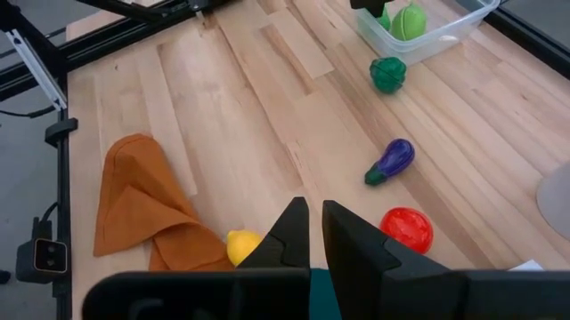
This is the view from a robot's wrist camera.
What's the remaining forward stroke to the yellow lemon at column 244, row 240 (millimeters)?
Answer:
181
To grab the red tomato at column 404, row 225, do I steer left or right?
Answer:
right
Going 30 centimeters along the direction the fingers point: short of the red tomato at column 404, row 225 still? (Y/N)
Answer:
N
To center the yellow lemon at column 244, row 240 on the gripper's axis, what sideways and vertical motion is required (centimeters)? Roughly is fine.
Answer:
5 left; 14 down
